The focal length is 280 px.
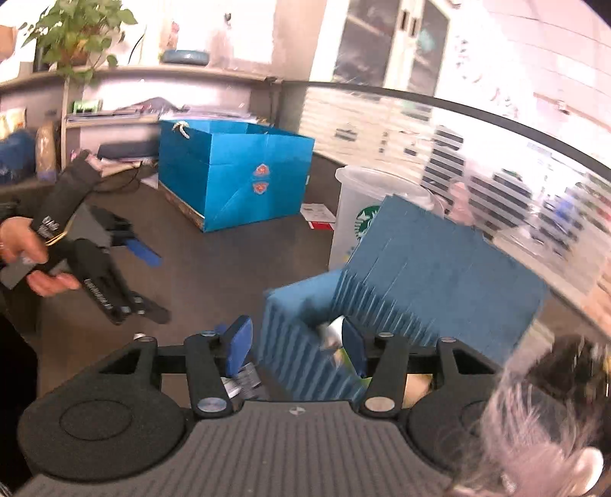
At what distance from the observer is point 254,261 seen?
48.0 cm

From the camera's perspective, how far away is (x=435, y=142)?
48.9 cm

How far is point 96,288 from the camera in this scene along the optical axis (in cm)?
20.0

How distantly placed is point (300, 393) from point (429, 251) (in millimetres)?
190

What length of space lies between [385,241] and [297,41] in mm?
934

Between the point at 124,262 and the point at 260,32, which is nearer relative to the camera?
the point at 124,262

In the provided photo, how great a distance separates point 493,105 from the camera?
2.258 meters

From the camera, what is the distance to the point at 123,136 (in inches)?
36.21

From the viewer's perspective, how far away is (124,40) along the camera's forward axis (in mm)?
657

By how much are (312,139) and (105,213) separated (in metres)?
0.473

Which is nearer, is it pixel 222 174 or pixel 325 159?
pixel 222 174

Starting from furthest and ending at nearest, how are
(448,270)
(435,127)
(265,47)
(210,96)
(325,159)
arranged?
(210,96) → (265,47) → (325,159) → (435,127) → (448,270)

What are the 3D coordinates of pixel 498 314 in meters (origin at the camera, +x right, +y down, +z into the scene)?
(0.189, 0.056, 0.210)

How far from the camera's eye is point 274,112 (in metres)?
0.965

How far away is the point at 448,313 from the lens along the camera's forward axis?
242 mm

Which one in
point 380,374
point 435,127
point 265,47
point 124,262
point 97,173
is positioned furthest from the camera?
point 265,47

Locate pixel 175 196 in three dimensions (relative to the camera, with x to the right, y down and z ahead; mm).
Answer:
(-267, -127, 589)

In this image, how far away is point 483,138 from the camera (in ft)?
1.308

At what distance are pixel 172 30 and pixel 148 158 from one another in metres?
0.504

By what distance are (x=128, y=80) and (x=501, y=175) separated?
1214 mm

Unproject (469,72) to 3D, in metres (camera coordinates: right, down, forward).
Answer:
(1.562, -1.613, 1.802)

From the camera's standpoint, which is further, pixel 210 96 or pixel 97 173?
pixel 210 96

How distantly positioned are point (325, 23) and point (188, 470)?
107.5 cm
